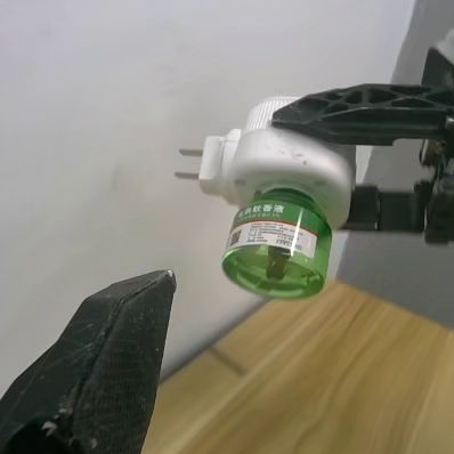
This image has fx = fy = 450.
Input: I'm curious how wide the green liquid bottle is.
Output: 0.037 metres
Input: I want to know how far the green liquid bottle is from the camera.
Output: 0.155 metres
